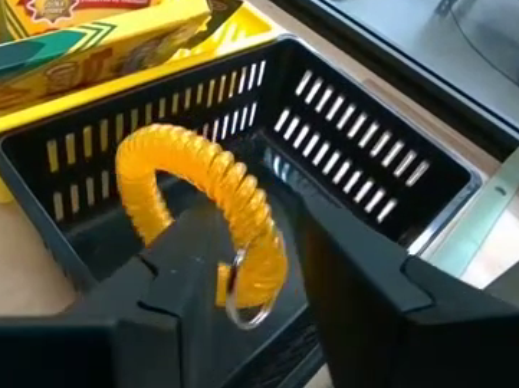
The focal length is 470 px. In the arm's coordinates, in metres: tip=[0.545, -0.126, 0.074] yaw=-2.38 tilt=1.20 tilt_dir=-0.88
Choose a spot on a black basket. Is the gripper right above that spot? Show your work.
Black basket: at (341, 160)
Going straight down, the gripper lands at: (206, 364)
Offset right in the picture ≈ 0.059 m
Offset up in the picture ≈ 0.094 m
Picture right, in the arm's axes = (cos(yaw), sin(yaw)) = (cos(-2.38), sin(-2.38)) = (-0.724, -0.690)
Picture up, in the arm's axes = (-sin(yaw), cos(yaw)) = (0.690, -0.724)
Move = offset right · picture right + offset up · picture up = 0.059 · (-0.724, -0.690) + 0.094 · (0.690, -0.724) = (0.022, -0.109) m
Target = tip + move = (0.545, -0.126) + (0.022, -0.109) = (0.567, -0.235) m
Distance to move = √(0.022² + (-0.109)²) = 0.111 m
Lined up (within 0.02 m)? 0.111 ≥ 0.02, so no
